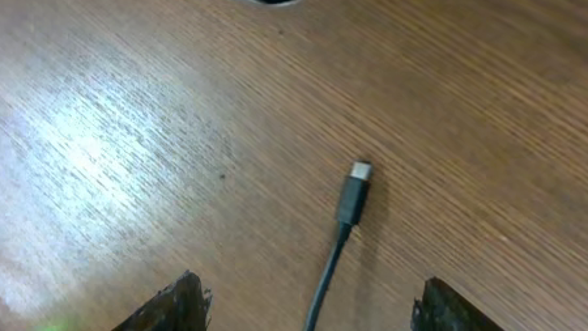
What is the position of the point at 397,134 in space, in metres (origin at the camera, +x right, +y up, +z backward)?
(0.042, 0.013, -0.169)

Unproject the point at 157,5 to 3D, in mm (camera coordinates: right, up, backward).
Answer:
(-69, 80, -212)

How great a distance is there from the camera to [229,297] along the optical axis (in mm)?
207

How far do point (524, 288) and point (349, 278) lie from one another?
0.222 feet

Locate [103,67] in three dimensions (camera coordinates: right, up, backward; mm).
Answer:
(-101, 53, -228)

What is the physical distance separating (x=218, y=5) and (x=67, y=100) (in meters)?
0.11

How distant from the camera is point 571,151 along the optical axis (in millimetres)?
145

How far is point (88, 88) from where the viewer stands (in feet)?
0.77

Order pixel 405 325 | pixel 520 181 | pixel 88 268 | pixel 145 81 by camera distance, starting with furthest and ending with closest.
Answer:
pixel 88 268 > pixel 145 81 > pixel 405 325 > pixel 520 181

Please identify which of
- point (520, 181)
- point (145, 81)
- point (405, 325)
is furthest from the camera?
point (145, 81)

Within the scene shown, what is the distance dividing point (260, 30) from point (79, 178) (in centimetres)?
13.4

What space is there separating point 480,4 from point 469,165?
0.200 ft

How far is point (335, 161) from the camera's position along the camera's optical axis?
0.18m

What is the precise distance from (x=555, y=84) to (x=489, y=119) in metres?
0.03

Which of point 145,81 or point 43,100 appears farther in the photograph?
point 43,100

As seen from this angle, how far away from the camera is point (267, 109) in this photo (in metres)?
0.19

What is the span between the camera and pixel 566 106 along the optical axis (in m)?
0.14

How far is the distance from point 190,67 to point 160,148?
0.04 metres

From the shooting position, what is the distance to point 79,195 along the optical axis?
242 millimetres

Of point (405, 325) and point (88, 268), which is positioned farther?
point (88, 268)

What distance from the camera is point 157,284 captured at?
0.22 m

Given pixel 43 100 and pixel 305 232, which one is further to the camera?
pixel 43 100

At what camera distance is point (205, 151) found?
20.6 cm
